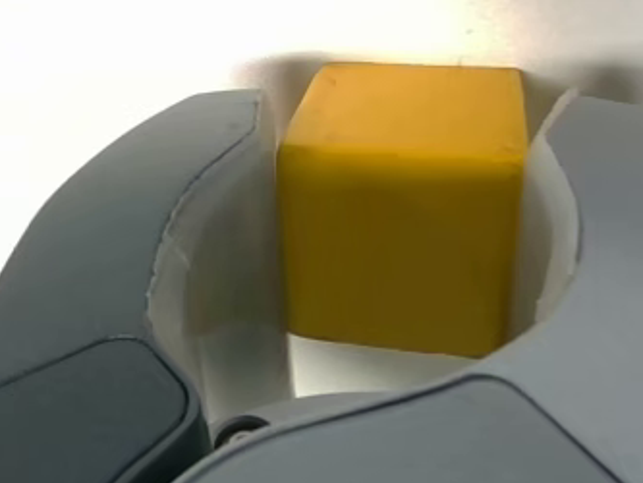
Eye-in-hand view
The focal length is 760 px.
> Which of the spot at (551,346) or the spot at (385,267) is the shorter distance from the camera?
(A) the spot at (551,346)
(B) the spot at (385,267)
(A) the spot at (551,346)
> For this image, determine the depth of the spot at (418,474).
(A) 1 centimeter
(B) 2 centimeters
(C) 6 centimeters
(D) 3 centimeters
(C) 6 centimeters
> Could you work out the distance between the spot at (385,267) and the spot at (91,454)?
(A) 7 centimeters
(B) 13 centimeters
(A) 7 centimeters
> How far into the scene is the spot at (404,308), counting from the camera?
(A) 13 centimeters
(B) 24 centimeters
(A) 13 centimeters
> For this photo, is the spot at (483,317) or the spot at (91,454) closer to the camera?
(A) the spot at (91,454)
(B) the spot at (483,317)
(A) the spot at (91,454)
> Is the spot at (280,76) less than 9 centimeters away from where the picture was taken?
(A) No
(B) Yes
(A) No
> Taking depth into account, what's the distance between the spot at (418,474) and the spot at (280,76)?
(A) 72 centimeters
(B) 11 centimeters
(C) 39 centimeters
(D) 21 centimeters
(B) 11 centimeters
